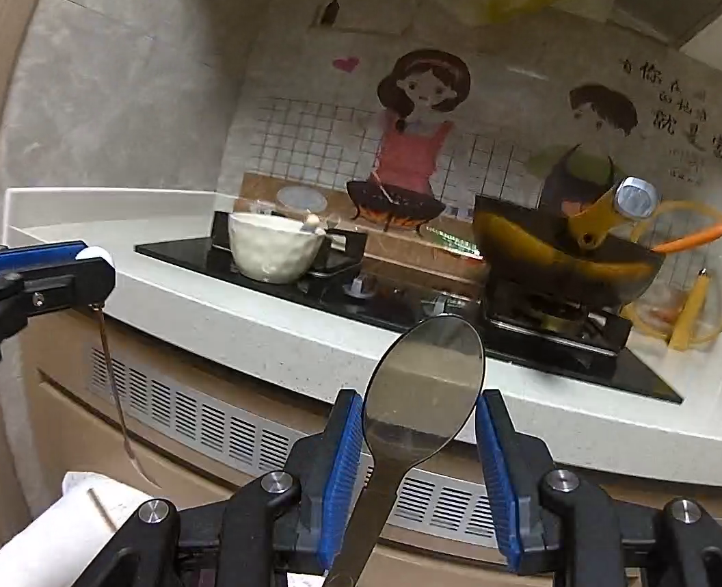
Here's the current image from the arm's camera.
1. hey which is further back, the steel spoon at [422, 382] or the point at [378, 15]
point at [378, 15]
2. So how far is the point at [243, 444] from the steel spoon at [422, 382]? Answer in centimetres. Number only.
34.0
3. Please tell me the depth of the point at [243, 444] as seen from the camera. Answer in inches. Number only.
16.5
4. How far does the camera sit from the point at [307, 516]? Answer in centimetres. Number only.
7.6
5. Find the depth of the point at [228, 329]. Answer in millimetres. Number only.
370
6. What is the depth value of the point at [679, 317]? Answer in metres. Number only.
0.663
